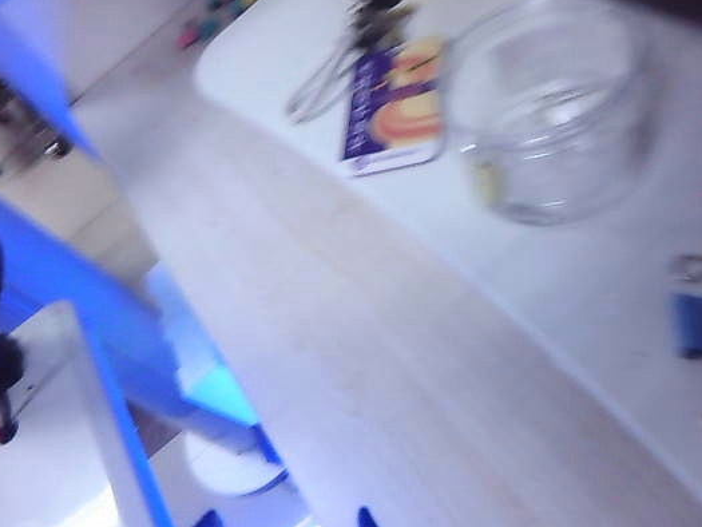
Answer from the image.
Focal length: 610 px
(1) 100 cm — is point 393,50 closer than that to the camera? Yes or no?
Solution: yes
(2) How distant is point 137,294 from point 393,50? Roughly is fine.
Solution: approximately 68 cm
(3) Find the distance between point 674,107 and the camera. Roughly is fine.
Solution: approximately 32 cm
(4) Quick one: depth of point 463,39? Roughly is fine.
Solution: approximately 42 cm
(5) Let me know the depth of point 437,440. Roughly is fine.
Solution: approximately 34 cm
(6) Guess how far point 137,294 is from the lens. Roughly is fine.
Solution: approximately 97 cm
(7) Which one is less deep in the scene, point 428,523 or point 654,300?
Solution: point 654,300
(8) Straight-line distance, point 654,300 to point 674,107? Roughly is fine.
Solution: approximately 11 cm
